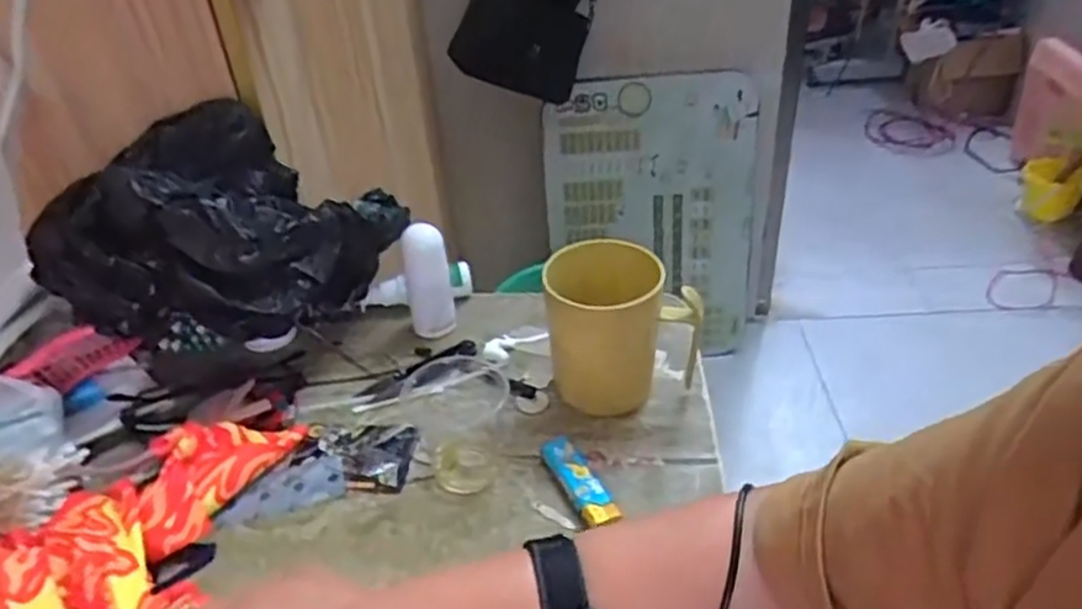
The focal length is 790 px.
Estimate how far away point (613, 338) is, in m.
0.54
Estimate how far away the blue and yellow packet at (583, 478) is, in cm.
53.0
